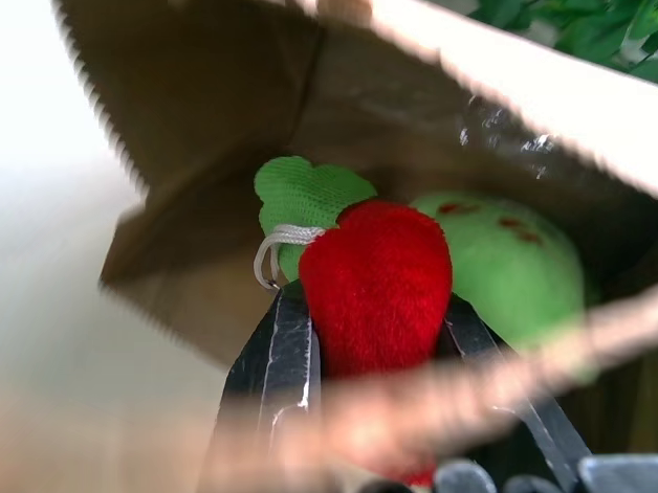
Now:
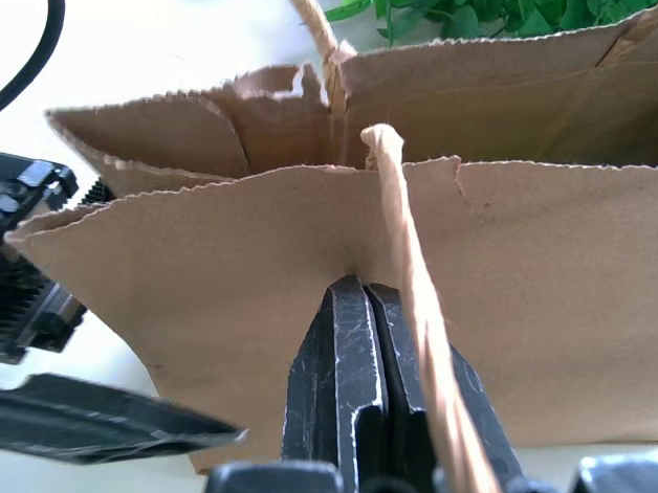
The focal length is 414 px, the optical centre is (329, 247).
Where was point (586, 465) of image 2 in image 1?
on the gripper
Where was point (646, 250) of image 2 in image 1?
out of view
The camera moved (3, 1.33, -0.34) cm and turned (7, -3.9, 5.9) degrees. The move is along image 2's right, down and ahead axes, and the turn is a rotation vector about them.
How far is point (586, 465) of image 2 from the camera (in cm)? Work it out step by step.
Same point in image 1: it moves with the camera, so can't triangulate
Estimated depth: about 4.5 cm
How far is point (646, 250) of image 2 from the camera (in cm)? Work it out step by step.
Same point in image 1: out of view, so can't triangulate
Estimated depth: about 9.9 cm
